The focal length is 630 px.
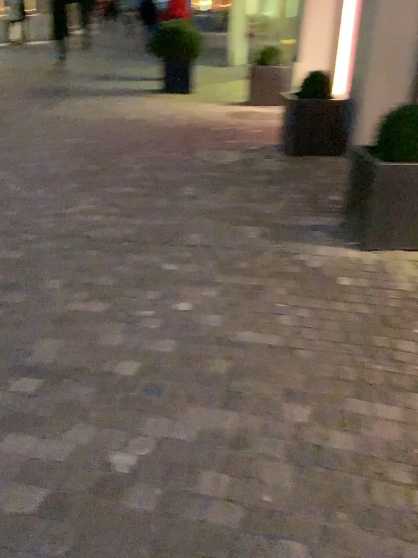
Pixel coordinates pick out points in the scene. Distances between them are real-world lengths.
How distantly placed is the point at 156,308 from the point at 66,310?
39cm

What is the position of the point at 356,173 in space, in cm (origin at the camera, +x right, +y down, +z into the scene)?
(86, -61, 368)

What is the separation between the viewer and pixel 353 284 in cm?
318

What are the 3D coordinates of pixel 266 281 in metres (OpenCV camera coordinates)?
(0.29, 0.01, 3.17)

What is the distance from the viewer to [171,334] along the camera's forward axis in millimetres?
2590

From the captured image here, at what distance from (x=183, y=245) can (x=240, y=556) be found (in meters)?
2.23

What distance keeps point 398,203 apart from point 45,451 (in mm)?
2523

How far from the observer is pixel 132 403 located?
2.13 metres

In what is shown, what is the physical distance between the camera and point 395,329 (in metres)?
2.75

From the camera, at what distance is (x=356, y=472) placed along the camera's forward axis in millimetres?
1880

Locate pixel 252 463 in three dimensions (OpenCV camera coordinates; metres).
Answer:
(0.13, 0.55, 1.89)

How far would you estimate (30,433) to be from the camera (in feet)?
6.42

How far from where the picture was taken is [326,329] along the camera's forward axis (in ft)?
8.91

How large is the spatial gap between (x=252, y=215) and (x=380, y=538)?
2733 mm

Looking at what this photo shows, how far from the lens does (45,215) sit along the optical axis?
3988 millimetres

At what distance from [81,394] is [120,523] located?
0.62 m

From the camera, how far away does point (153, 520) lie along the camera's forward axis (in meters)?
1.65

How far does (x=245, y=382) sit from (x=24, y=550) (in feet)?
3.25
